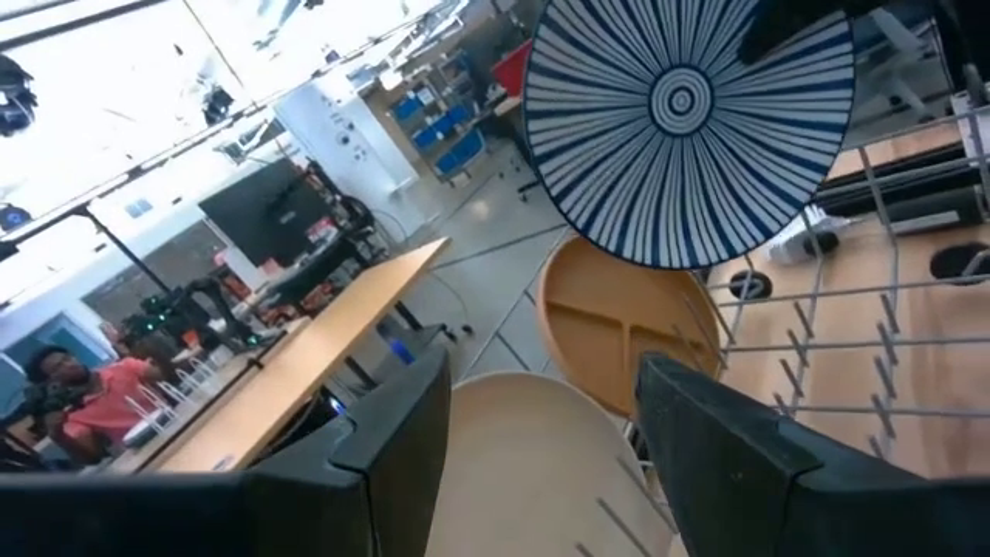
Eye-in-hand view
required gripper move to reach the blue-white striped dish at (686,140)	0.110 metres to the right; 0.032 metres up; 0.240 metres forward
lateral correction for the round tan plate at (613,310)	right
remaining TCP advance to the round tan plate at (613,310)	0.327 metres
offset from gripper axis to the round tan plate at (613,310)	0.093 metres to the right; 0.125 metres down
